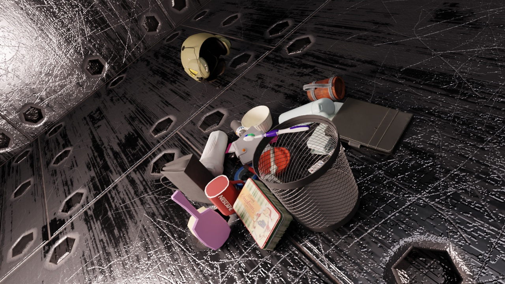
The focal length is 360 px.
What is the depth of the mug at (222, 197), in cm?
113.1
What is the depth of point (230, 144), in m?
1.293
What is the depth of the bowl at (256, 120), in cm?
134.6
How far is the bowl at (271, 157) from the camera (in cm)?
116.4
